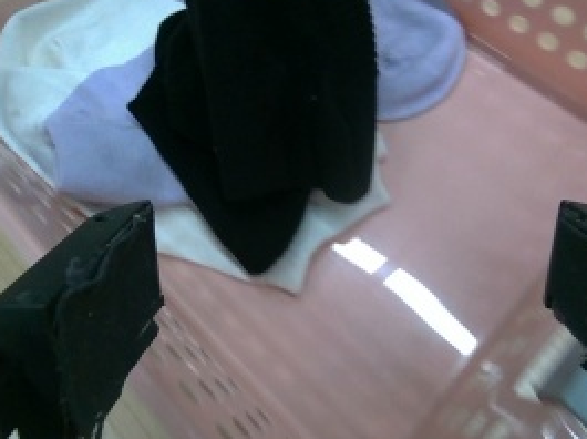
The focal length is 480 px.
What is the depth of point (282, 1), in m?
0.19
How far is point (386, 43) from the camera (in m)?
0.24
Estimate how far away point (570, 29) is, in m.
0.20
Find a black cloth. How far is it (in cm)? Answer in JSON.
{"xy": [253, 107], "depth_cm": 19.2}
